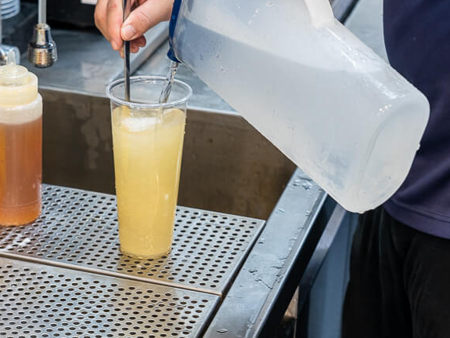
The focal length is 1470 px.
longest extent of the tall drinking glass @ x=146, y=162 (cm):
18.5
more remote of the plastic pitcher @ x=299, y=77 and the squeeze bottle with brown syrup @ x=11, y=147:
squeeze bottle with brown syrup
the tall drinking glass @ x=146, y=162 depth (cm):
150.8
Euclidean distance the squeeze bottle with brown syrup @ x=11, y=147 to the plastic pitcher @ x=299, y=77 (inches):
15.2
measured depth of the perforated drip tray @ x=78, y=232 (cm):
162.2
